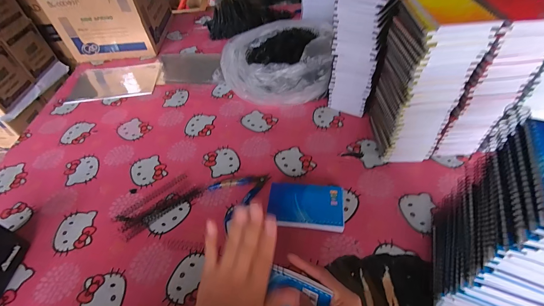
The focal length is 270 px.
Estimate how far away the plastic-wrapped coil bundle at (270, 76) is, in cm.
76.9
